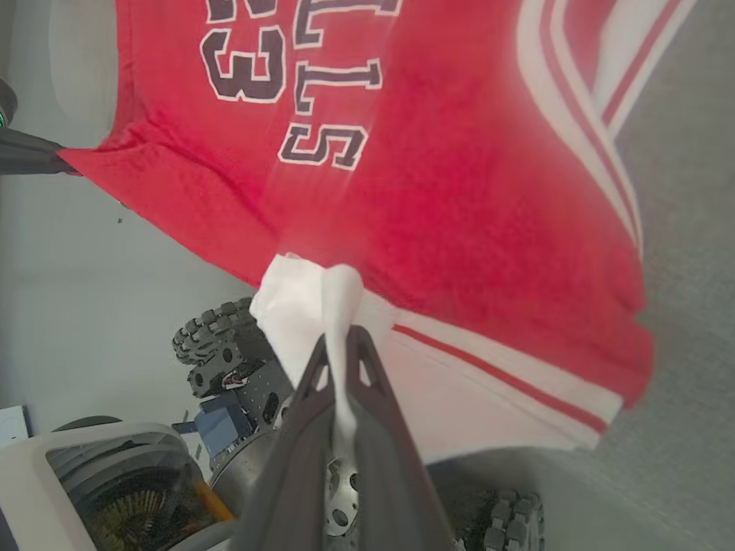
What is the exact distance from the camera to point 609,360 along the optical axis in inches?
5.52

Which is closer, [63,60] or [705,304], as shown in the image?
[705,304]

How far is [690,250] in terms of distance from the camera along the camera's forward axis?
128mm

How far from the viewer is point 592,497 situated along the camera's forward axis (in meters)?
0.158

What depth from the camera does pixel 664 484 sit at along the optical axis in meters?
0.143

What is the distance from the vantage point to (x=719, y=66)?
0.117 meters

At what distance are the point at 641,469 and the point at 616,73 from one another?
0.468 ft

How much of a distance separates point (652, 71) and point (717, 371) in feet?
0.330

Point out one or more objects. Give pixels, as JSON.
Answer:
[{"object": "garment", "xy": [461, 190]}]

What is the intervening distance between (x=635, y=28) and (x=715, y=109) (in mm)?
36

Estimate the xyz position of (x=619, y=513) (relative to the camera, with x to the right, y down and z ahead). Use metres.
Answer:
(0.099, 0.093, 0.152)

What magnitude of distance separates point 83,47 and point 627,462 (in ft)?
1.821

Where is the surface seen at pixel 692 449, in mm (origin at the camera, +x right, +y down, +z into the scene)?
(113, 61, 137)

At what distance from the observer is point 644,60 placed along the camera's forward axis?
126mm

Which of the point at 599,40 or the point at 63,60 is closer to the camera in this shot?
the point at 599,40

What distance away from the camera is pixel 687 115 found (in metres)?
0.122

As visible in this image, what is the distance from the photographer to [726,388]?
0.425 feet

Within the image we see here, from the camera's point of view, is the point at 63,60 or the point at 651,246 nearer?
the point at 651,246
